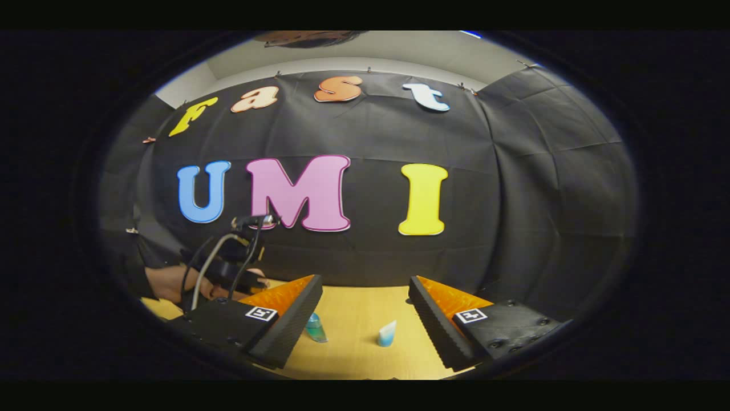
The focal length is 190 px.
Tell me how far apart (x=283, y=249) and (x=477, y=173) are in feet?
2.89

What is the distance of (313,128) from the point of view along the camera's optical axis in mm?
608

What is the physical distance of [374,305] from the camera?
555mm

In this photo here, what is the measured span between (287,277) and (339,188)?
1.457ft

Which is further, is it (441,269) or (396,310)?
(441,269)

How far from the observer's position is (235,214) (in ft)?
1.91

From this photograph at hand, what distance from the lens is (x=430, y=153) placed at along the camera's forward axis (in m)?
0.66

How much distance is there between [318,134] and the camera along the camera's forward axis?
610 millimetres

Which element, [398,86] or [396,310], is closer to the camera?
[396,310]

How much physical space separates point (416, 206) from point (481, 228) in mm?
354

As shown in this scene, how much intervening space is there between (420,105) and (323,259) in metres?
0.85

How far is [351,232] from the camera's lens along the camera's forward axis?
0.62 meters

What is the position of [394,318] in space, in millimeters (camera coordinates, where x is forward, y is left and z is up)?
(469, -90, -389)

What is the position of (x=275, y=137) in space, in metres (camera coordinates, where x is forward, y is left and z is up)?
(0.585, 0.352, 0.318)

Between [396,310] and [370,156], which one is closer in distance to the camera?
[396,310]

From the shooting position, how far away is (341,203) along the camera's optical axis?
0.61 metres

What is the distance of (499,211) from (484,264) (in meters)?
0.30

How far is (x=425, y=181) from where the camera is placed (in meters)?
0.64

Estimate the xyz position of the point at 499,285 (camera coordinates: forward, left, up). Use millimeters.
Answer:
(609, -638, -408)

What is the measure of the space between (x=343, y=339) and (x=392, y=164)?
2.158 ft

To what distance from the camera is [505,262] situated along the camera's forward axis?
619mm
